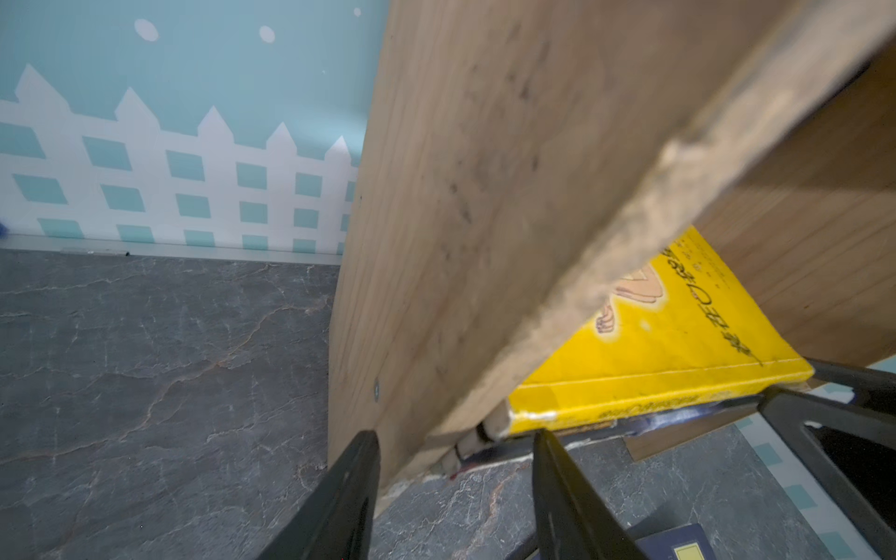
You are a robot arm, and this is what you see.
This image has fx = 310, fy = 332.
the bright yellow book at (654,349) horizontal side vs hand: right
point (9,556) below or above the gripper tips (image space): below
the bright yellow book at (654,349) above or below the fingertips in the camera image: above
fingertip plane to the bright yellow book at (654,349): 4 centimetres
